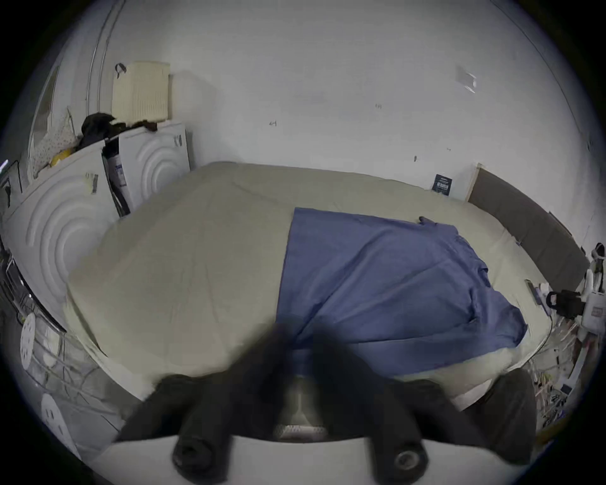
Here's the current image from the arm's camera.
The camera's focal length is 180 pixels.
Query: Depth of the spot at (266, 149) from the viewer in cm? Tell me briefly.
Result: Approximately 106.5 centimetres.
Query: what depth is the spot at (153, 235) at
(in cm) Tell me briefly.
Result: About 40.4 centimetres.
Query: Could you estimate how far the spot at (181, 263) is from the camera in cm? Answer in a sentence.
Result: I'd estimate 34.0 centimetres.
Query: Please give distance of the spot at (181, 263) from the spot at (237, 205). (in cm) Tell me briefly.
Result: roughly 28.2 centimetres
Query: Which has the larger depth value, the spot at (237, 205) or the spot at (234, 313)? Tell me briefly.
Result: The spot at (237, 205), by depth.
